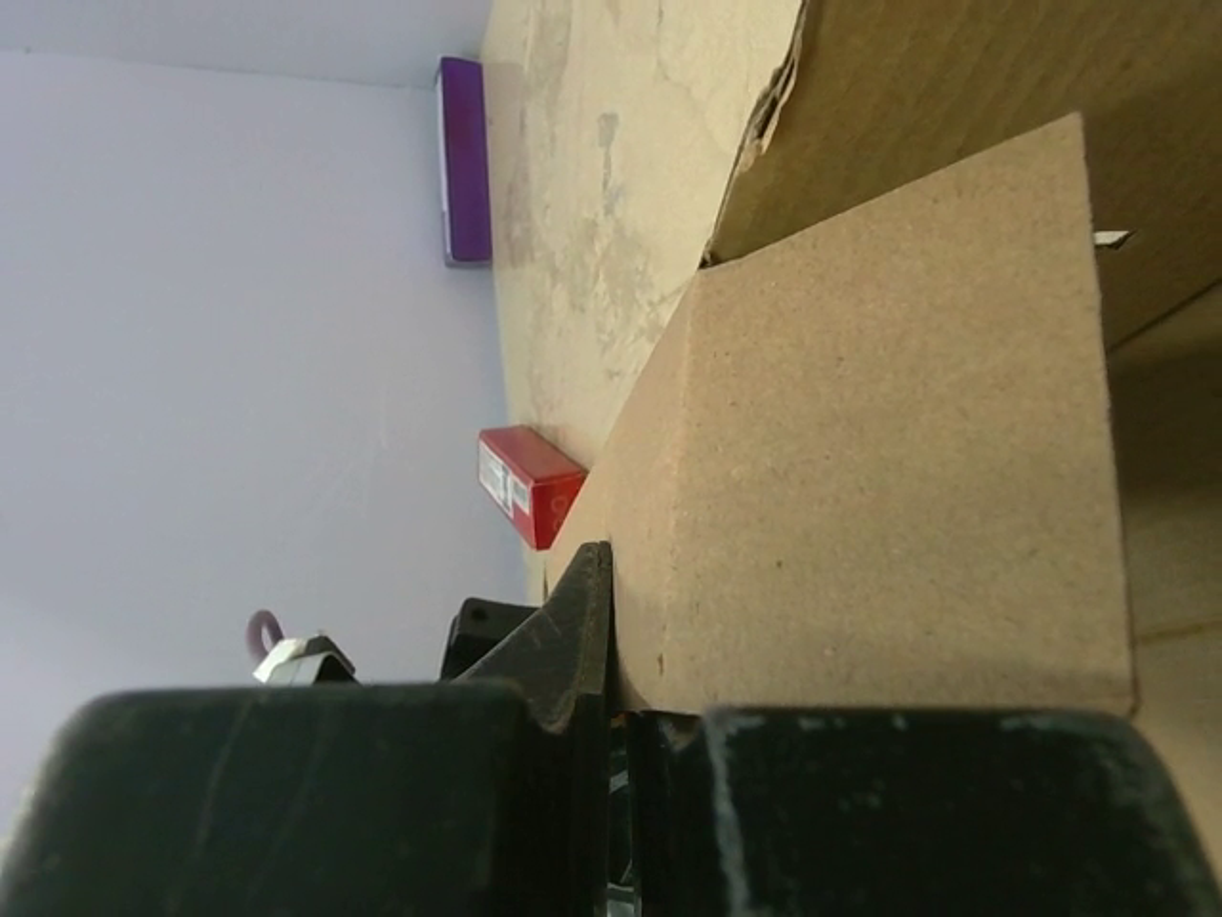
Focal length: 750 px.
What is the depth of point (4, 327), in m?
0.631
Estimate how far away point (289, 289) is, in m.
0.711
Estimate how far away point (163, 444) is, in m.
0.665
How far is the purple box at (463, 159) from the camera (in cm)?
69.5
